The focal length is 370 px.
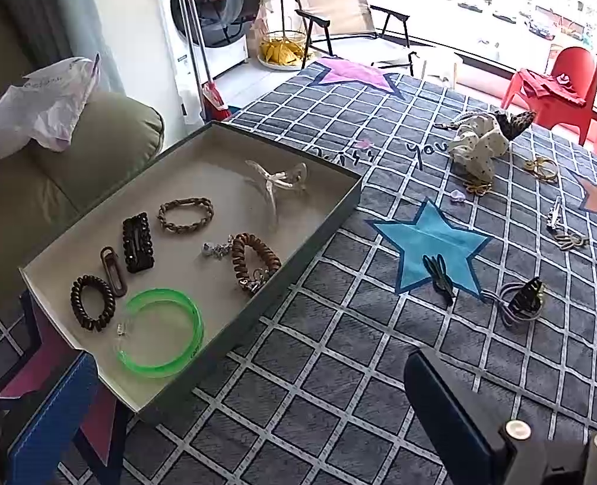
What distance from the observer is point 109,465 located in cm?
20.2

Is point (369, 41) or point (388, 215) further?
point (369, 41)

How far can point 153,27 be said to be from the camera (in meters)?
1.028

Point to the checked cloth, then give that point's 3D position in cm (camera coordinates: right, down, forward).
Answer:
(319, 438), at (1.8, 13.5, 22.8)

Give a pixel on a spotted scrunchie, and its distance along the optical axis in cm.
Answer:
(479, 147), 39.3 cm

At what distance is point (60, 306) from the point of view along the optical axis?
0.938 ft

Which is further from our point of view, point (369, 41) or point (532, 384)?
point (369, 41)

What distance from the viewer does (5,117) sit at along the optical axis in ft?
1.871

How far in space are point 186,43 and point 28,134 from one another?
1.274 metres

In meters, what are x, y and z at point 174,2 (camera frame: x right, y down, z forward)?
(-0.528, -1.113, 1.340)

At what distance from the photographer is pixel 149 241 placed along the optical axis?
332 millimetres

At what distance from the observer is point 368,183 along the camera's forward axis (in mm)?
403

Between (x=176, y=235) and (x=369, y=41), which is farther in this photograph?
(x=369, y=41)

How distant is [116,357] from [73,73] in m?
0.622

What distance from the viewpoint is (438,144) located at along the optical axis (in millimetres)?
465

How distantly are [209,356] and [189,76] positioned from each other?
155.2cm

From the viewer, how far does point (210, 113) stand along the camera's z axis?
1.379 metres

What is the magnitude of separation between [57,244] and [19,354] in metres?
0.119

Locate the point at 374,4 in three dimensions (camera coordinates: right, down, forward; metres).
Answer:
(0.441, -1.245, 1.604)

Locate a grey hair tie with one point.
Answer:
[518, 304]
